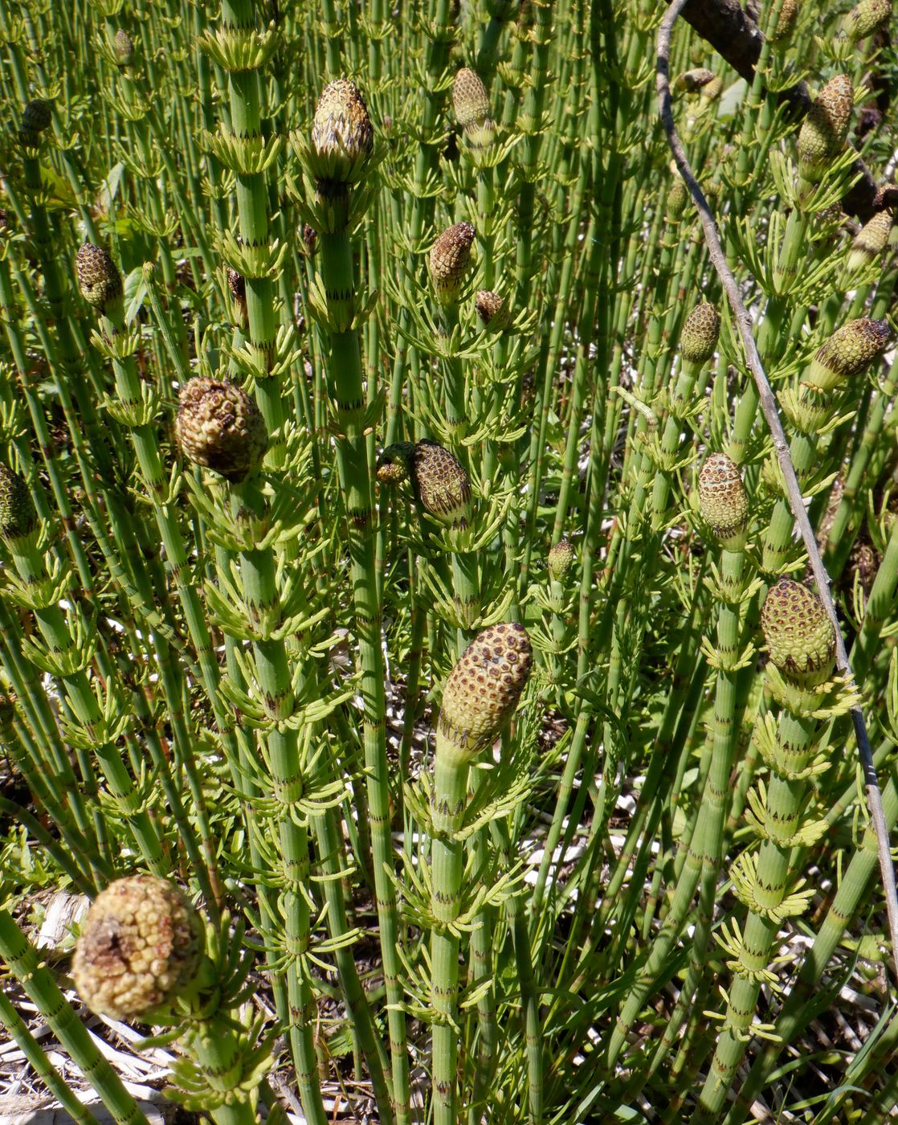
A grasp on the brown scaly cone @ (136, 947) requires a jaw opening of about 17 mm.
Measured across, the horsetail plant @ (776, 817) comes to 15 mm.
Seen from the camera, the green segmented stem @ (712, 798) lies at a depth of 274 mm.
